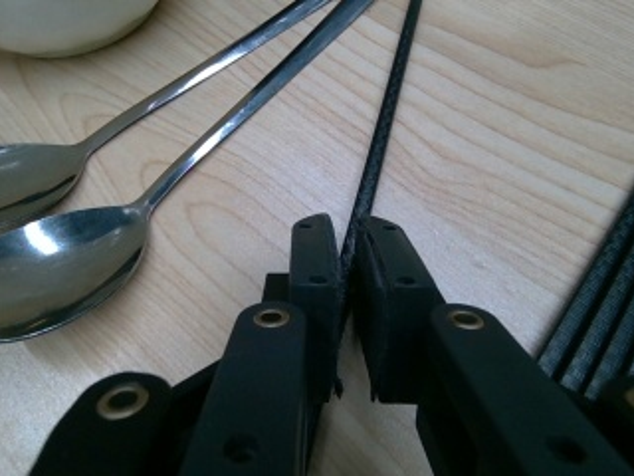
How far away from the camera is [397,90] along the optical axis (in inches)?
5.65

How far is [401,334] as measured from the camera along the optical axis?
7.5 cm

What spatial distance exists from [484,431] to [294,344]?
0.027 metres

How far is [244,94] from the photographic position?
143 millimetres

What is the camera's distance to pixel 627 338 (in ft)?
0.340

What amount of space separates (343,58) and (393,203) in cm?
6.1

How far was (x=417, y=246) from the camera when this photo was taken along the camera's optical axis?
4.61 inches

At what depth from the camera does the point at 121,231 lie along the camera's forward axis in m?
0.112

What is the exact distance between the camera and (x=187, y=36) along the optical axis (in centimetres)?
15.6

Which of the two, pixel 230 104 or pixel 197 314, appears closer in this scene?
pixel 197 314

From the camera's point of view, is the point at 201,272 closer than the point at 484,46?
Yes

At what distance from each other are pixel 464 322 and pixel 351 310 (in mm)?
29

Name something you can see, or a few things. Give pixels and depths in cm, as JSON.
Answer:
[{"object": "single black chopstick", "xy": [381, 127], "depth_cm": 13.6}]

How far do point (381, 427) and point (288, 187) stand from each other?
68 mm

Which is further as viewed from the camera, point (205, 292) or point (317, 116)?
point (317, 116)

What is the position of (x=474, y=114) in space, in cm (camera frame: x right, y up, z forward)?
(5.1, 4.0, 13.9)

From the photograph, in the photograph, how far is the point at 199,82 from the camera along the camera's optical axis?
0.477 ft

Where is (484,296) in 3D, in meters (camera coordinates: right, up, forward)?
(0.043, -0.015, 0.111)
